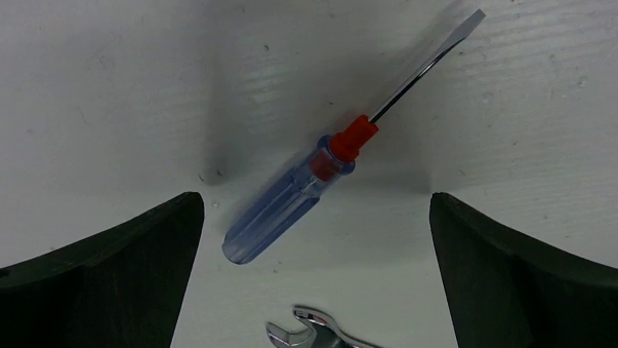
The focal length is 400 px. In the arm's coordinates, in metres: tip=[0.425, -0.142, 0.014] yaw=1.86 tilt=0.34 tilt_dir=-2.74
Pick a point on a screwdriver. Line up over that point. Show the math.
Screwdriver: at (297, 191)
Spot straight below the gripper: (315, 200)
Gap right in the picture ≈ -0.006 m
Gap up in the picture ≈ 0.008 m
Picture right, in the arm's axes = (cos(yaw), sin(yaw)) = (cos(1.86), sin(1.86)) = (-0.285, 0.958)
Picture up, in the arm's axes = (-sin(yaw), cos(yaw)) = (-0.958, -0.285)
Move = gap right * picture right + gap up * picture up = -0.006 * (-0.285, 0.958) + 0.008 * (-0.958, -0.285) = (-0.006, -0.008) m
New position = tip + move = (0.425, -0.142) + (-0.006, -0.008) = (0.419, -0.150) m
Length of the move = sqrt((-0.006)^2 + (-0.008)^2) = 0.010 m
Lined up before the move (within 0.02 m)? 0.010 < 0.02, so yes
